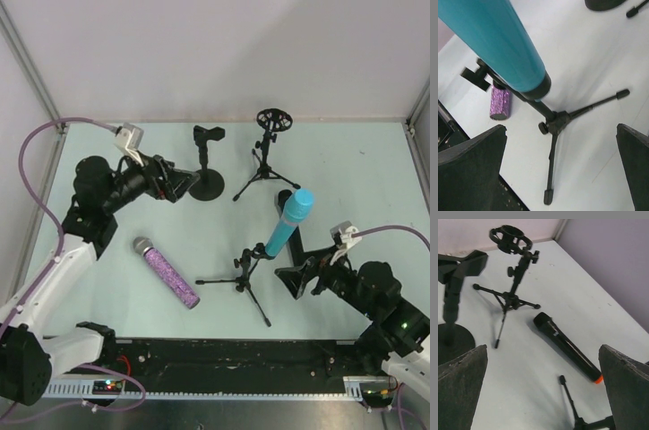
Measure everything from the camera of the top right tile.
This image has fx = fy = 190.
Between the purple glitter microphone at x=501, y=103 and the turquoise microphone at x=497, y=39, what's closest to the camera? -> Going with the turquoise microphone.
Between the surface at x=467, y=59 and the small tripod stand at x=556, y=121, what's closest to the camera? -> Going with the small tripod stand at x=556, y=121.
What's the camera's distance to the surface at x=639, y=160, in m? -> I'd estimate 0.103 m.
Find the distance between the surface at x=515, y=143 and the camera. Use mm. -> Depth: 364 mm.
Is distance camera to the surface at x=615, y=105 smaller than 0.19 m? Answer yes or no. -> no
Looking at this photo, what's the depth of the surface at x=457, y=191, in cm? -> Approximately 8.4 cm.
